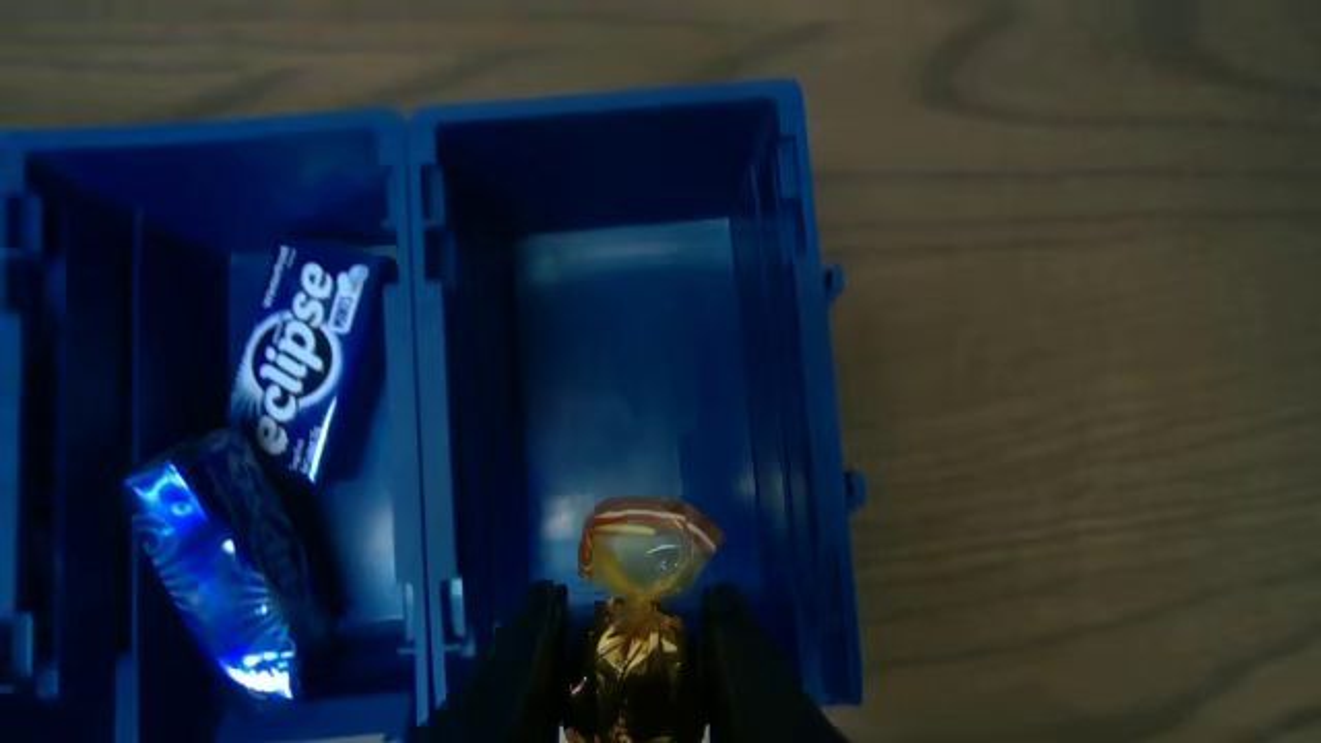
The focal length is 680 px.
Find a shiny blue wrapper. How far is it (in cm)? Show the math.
Position in the image: (213, 527)
Edge pixels: (169, 450), (296, 672)
Size in pixels = √((296 - 169)² + (672 - 450)²) = 256 px
Actual size ≈ 7.1 cm
Distance from the camera = focal length × actual size / size in pixels = 680 × 7.1 / 256 = 18.9 cm
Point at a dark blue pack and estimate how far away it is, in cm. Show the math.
Position in the image: (304, 349)
Edge pixels: (268, 463), (342, 246)
Size in pixels = √((342 - 268)² + (463 - 246)²) = 229 px
Actual size ≈ 7.3 cm
Distance from the camera = focal length × actual size / size in pixels = 680 × 7.3 / 229 = 21.7 cm
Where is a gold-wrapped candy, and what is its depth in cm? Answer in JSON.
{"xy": [649, 545], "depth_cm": 9.5}
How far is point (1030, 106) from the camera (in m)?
0.26
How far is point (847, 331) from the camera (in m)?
0.25
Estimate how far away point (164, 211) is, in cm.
19.7
